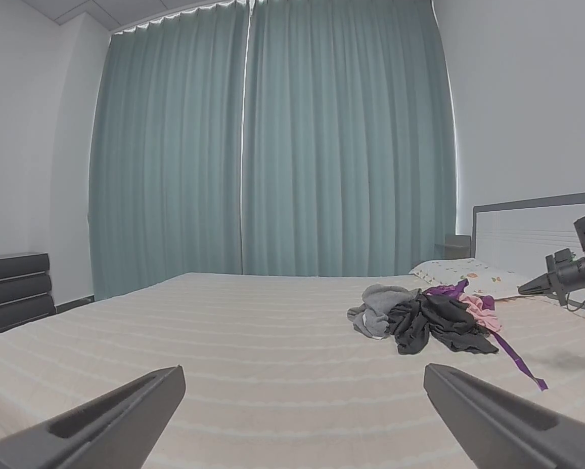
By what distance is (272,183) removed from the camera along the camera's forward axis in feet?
6.574

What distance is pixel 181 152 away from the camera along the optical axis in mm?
2087

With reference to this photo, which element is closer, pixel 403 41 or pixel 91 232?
pixel 403 41

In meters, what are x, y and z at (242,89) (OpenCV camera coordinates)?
(-0.417, -1.195, 2.005)

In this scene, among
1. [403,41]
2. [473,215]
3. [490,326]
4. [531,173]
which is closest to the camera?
[490,326]

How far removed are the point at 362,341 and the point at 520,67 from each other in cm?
154.5

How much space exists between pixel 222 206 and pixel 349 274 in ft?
3.695

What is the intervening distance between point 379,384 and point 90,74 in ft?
10.982

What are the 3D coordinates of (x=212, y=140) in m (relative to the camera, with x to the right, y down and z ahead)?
(-0.662, -0.770, 2.050)

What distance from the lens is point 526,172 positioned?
3.314 ft

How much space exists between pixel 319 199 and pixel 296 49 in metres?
1.301

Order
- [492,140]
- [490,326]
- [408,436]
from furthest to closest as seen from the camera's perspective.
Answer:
[492,140] → [490,326] → [408,436]

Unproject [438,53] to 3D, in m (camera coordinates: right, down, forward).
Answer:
(1.225, -1.556, 1.783)

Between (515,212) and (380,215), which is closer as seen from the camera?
(515,212)

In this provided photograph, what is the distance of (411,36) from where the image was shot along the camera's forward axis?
1812 mm

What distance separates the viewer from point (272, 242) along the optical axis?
2.024 m

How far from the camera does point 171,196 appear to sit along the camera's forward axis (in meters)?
2.114

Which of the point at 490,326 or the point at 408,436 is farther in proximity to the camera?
the point at 490,326

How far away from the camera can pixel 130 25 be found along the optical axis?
2116 mm

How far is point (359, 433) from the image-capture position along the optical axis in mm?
331

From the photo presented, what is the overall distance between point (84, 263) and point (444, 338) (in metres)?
2.911

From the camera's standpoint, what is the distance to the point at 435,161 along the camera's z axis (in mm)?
1850

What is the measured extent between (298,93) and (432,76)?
3.680 feet
